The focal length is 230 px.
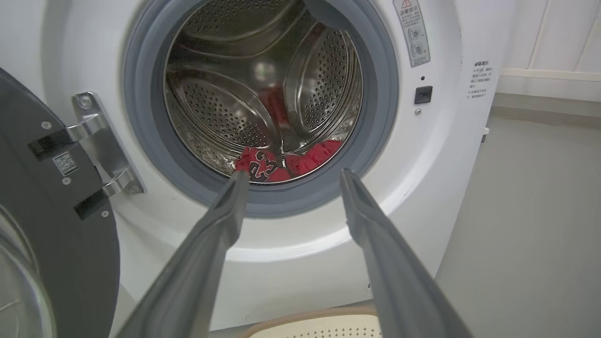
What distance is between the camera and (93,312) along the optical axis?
0.243 metres

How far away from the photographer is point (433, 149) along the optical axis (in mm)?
342

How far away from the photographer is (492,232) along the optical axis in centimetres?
66.0

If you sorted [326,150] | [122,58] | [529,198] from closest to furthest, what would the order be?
[122,58], [326,150], [529,198]

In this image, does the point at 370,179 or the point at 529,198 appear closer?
the point at 370,179

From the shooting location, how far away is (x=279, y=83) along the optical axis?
0.645m

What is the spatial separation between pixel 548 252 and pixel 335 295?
582mm

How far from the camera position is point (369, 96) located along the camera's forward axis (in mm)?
329

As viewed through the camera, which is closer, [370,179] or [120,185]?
[120,185]

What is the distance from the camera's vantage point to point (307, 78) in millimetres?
652

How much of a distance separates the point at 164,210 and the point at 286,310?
346 mm

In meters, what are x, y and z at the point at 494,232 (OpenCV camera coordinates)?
(0.568, 0.204, 0.656)

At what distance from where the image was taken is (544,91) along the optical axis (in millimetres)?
1309

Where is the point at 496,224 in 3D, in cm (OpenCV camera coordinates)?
(59.5, 18.6, 67.9)

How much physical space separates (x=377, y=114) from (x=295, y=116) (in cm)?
40.7

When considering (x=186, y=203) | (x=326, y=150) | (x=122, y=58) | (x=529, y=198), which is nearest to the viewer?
(x=122, y=58)

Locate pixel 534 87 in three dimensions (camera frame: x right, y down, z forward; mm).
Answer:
(1420, -453, 1330)

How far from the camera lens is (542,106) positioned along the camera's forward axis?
3.867 feet

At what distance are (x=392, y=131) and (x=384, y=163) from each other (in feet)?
0.174

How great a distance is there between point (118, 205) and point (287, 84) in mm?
487

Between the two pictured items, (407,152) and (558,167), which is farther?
(558,167)

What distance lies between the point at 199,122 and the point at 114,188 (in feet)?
1.326

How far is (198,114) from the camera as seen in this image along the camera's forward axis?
64.9 cm
